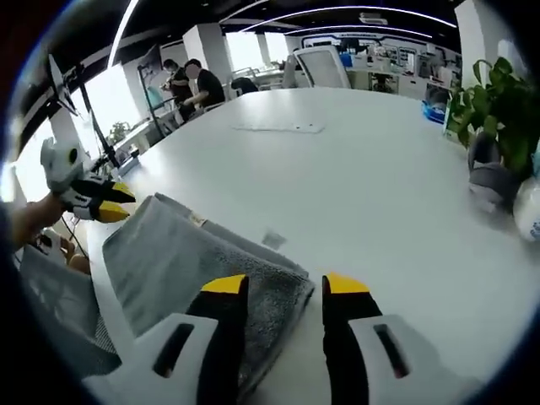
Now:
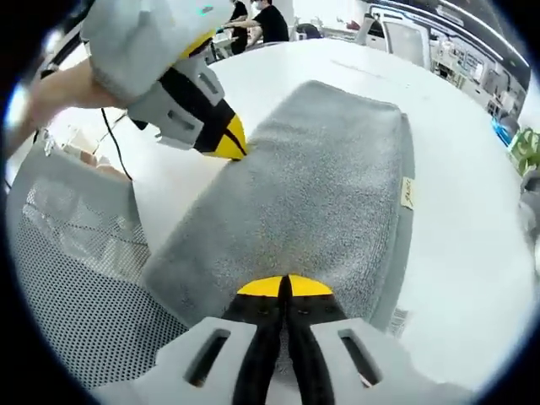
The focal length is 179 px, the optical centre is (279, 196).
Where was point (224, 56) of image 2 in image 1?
[171, 130]
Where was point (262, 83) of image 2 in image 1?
[163, 180]
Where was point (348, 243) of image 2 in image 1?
hidden
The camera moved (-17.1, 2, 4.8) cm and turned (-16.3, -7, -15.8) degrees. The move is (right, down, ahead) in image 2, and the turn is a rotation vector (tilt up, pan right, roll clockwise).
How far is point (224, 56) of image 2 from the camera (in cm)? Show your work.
Same point in image 1: (171, 130)
Lens distortion: too large to triangulate
Estimated depth: about 169.6 cm
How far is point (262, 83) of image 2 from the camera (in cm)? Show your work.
Same point in image 1: (163, 180)
Lens distortion: too large to triangulate
Estimated depth: about 32.1 cm
